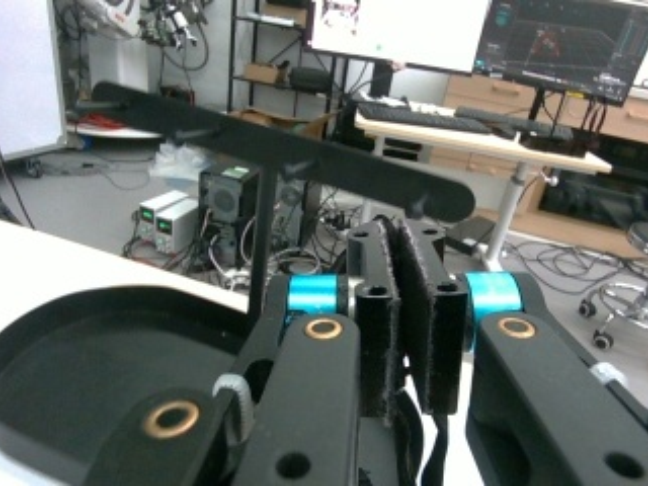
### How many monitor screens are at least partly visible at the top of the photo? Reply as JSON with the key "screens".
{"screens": 2}

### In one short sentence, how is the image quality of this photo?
The photo is brightly lit but somewhat soft and low in resolution, with the left screen washed out.

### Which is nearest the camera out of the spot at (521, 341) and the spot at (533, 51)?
Should be the spot at (521, 341).

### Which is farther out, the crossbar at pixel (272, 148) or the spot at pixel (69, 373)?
The spot at pixel (69, 373) is the farther one.

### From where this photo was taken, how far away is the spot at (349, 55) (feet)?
The camera is 5.1 ft from the spot at (349, 55).

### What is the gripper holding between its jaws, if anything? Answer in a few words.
Nothing; the jaws are empty.

